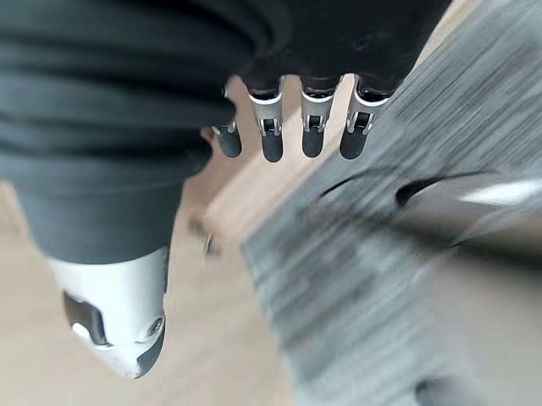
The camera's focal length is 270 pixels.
[INFO] farther target (the spot at pixel x=206, y=154, the spot at pixel x=528, y=251): spot at pixel x=528, y=251
[INFO] depth reading for the spot at pixel x=152, y=361 (inches): 3.5
[INFO] the spot at pixel x=207, y=381 or the spot at pixel x=293, y=28 in front: spot at pixel x=293, y=28
[INFO] the spot at pixel x=351, y=245 depth from viewpoint (inches): 23.1
[INFO] distance the spot at pixel x=351, y=245 to the spot at pixel x=295, y=225 (inches): 5.3
[INFO] the spot at pixel x=293, y=28 to the spot at pixel x=206, y=154 dist (inches): 1.4
[INFO] direct distance the spot at pixel x=207, y=381–the spot at pixel x=528, y=251 (inches): 15.4
